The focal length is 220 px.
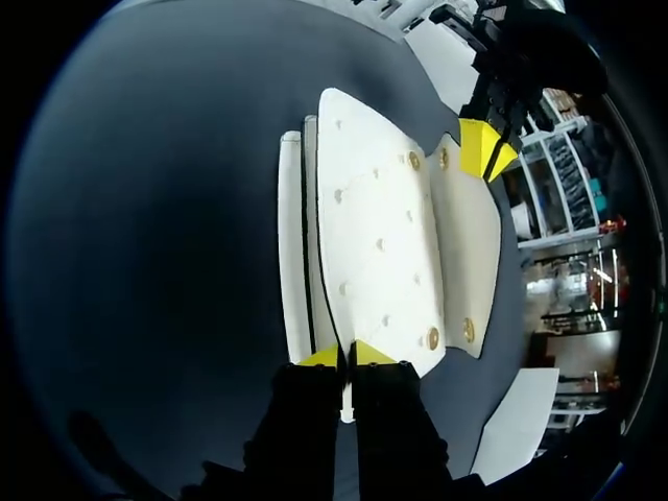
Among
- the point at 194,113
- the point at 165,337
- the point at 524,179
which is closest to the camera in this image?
the point at 165,337

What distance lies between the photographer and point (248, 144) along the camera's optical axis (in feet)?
0.460

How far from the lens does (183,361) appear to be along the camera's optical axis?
9.7 centimetres

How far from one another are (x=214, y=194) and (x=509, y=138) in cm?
21.6

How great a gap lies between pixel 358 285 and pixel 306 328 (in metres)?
0.047

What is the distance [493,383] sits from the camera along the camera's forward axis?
0.326m

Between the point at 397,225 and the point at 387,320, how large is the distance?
0.213 ft

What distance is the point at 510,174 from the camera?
7.161 feet

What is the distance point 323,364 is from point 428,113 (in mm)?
415

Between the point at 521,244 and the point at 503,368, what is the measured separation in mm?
1884

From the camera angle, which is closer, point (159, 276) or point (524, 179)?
point (159, 276)

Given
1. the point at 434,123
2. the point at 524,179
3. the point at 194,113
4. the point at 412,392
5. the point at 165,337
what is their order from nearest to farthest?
the point at 412,392
the point at 165,337
the point at 194,113
the point at 434,123
the point at 524,179

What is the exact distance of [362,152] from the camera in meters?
0.132

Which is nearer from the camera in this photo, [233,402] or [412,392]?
[412,392]

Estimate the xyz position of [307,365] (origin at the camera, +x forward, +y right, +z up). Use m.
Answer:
(0.083, -0.016, -0.044)

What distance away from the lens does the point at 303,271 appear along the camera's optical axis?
14.1cm

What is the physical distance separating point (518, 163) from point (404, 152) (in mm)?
3069

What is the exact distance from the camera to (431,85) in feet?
1.238

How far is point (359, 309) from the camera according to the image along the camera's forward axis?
4.67 inches

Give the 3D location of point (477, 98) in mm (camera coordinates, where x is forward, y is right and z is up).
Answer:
(104, 92, 113)

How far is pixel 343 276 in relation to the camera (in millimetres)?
114

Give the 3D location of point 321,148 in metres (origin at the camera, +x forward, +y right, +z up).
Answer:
(0.109, -0.013, 0.060)

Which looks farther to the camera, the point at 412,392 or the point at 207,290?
the point at 207,290
